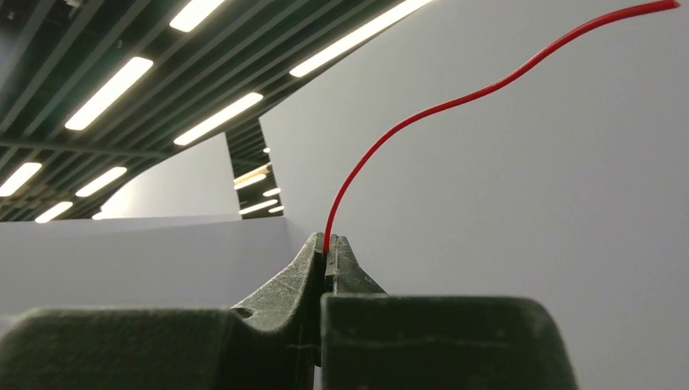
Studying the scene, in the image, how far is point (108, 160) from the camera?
348.5 cm

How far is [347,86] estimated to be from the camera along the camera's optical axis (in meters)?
0.95

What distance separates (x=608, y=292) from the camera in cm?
59.8

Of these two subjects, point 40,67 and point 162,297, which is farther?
point 40,67

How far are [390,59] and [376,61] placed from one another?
0.04 metres

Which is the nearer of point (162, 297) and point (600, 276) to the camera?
point (600, 276)

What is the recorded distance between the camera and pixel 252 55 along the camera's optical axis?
7.960 feet

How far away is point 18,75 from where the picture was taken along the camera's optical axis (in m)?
2.27

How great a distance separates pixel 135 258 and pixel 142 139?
8.876 feet

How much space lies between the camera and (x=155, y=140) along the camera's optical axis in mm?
3264

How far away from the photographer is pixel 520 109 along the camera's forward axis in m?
0.68

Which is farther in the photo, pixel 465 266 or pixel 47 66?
pixel 47 66

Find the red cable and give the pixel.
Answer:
(458, 100)

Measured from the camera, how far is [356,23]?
2.24m

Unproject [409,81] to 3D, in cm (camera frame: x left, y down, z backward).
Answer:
(-14.1, -24.6, -82.6)

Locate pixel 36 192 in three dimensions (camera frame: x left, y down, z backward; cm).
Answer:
(308.0, -2.7, -378.1)

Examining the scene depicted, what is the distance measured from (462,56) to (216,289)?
766 millimetres

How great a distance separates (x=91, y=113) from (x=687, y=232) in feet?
9.98
